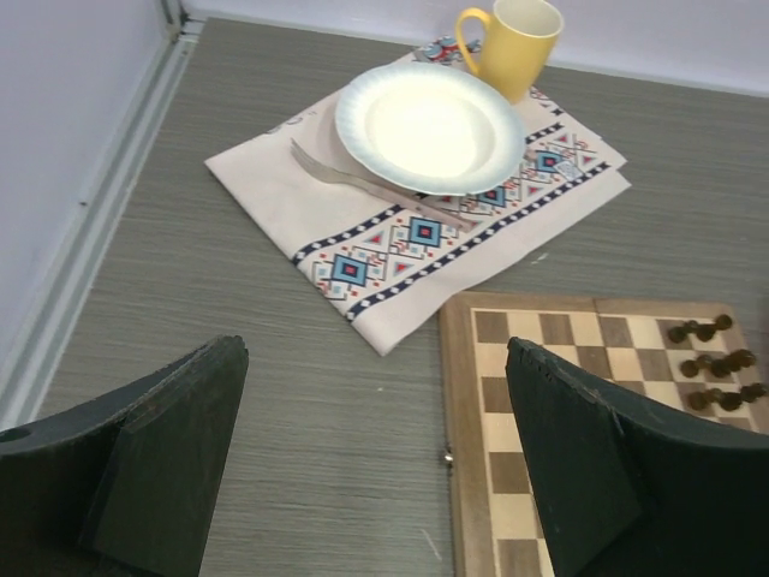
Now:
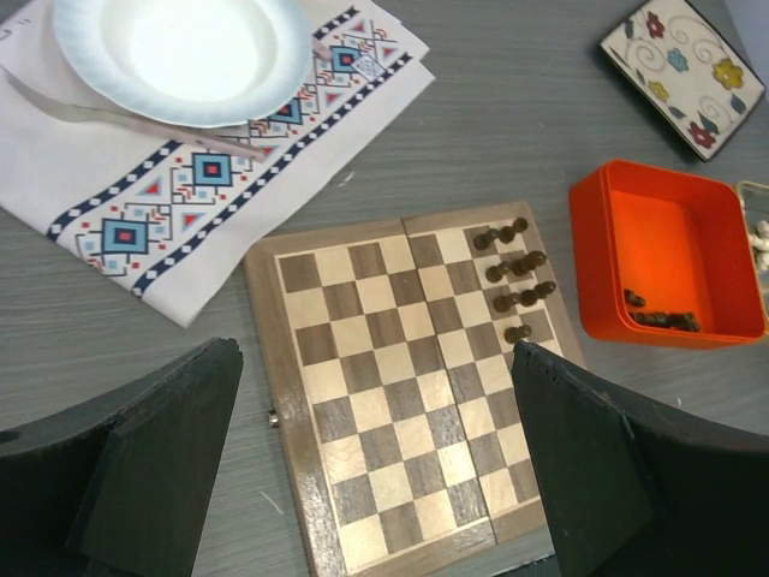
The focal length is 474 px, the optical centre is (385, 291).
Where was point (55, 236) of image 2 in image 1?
[298, 261]
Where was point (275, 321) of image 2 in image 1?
[464, 365]
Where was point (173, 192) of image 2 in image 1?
[391, 244]
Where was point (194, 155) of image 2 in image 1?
[412, 219]
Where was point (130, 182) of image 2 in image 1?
[359, 231]
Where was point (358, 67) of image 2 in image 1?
[559, 169]
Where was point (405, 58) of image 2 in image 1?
[603, 166]
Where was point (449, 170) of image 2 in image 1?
[641, 266]
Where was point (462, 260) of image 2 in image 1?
[653, 348]
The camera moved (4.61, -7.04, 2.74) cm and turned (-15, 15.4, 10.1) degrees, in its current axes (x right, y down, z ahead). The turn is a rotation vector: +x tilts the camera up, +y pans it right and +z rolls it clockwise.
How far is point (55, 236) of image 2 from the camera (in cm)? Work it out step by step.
In image 1: (298, 261)
Lens distortion: small
With the camera's turn undone = (298, 261) rotated by (15, -15.4, -10.1) degrees = (130, 153)
Disparity in y = 153 − 236 = -83 px
Pixels from centre = 153 − 291 = -138 px
Depth = (focal length × move down − pixels from centre × move ahead) / disparity = (474 × (-7.04) − (-138) × 2.74) / (-83) = (-3336.96 − (-378.12)) / (-83) = -2958.84 / (-83) = 35.6 cm
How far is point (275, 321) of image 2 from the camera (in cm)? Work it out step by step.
In image 1: (464, 365)
Lens distortion: small
With the camera's turn undone = (464, 365) rotated by (15, -15.4, -10.1) degrees = (336, 236)
Disparity in y = 236 − 321 = -85 px
Pixels from centre = 236 − 291 = -55 px
Depth = (focal length × move down − pixels from centre × move ahead) / disparity = (474 × (-7.04) − (-55) × 2.74) / (-85) = (-3336.96 − (-150.7)) / (-85) = -3186.26 / (-85) = 37.5 cm
